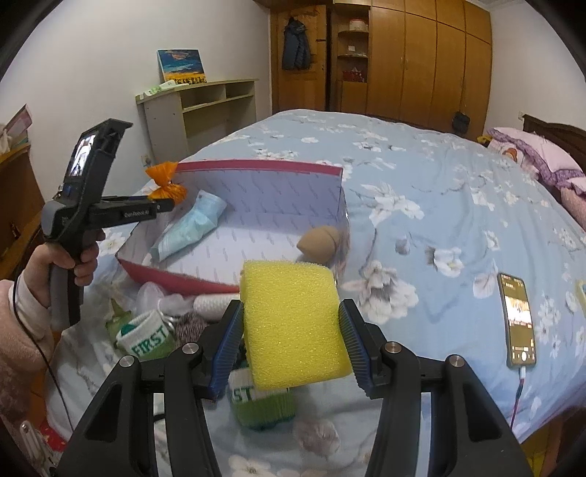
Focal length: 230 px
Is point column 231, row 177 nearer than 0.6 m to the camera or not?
yes
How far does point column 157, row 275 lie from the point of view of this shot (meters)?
0.217 m
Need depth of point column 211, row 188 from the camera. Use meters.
0.329 m
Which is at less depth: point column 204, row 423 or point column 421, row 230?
point column 204, row 423
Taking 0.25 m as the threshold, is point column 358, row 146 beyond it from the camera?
yes
